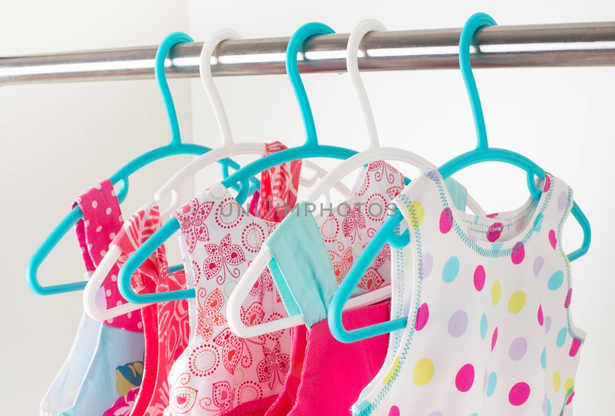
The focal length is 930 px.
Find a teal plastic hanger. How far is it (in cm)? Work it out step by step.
Position in the image: (445, 173)
Edges: (344, 340), (494, 22)
Apparent size = √((494 − 344)² + (340 − 22)²) = 352 px
Physical size ≈ 21.3 cm
Depth = focal length × physical size ÷ apparent size = 930 × 21.3 ÷ 352 = 56.3 cm
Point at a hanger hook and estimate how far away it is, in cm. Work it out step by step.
Position in the image: (470, 76)
Edges: (471, 15), (477, 149)
Apparent size = √((477 − 471)² + (149 − 15)²) = 134 px
Physical size ≈ 8.3 cm
Depth = focal length × physical size ÷ apparent size = 930 × 8.3 ÷ 134 = 57.6 cm
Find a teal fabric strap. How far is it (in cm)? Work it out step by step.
Position in the image: (302, 266)
Edges: (293, 209), (313, 323)
Apparent size = √((313 − 293)² + (323 − 209)²) = 116 px
Physical size ≈ 6.7 cm
Depth = focal length × physical size ÷ apparent size = 930 × 6.7 ÷ 116 = 53.7 cm
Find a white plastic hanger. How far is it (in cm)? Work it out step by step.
Position in the image: (324, 189)
Edges: (261, 334), (384, 26)
Apparent size = √((384 − 261)² + (334 − 26)²) = 332 px
Physical size ≈ 20.4 cm
Depth = focal length × physical size ÷ apparent size = 930 × 20.4 ÷ 332 = 57.1 cm
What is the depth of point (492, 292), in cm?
57.0
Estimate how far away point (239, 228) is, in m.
0.59
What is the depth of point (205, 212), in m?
0.57
